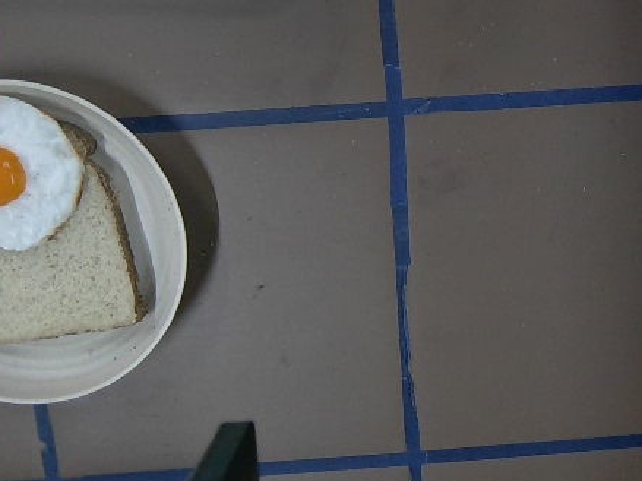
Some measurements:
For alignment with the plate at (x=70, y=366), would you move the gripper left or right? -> Left, I think.
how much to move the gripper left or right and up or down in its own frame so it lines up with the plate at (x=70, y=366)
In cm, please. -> Move 22.9 centimetres left and 8.6 centimetres down.
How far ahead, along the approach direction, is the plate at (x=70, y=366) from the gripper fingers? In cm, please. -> Approx. 26.4 centimetres.
